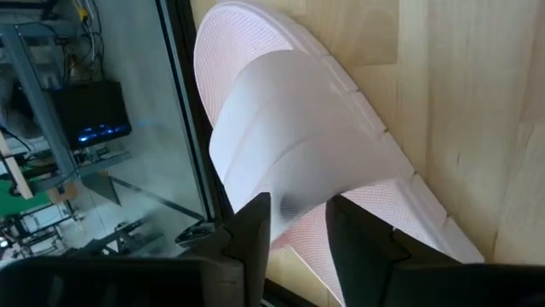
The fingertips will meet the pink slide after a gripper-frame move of zero centimetres to the right, two centimetres up and one centimetre forward.
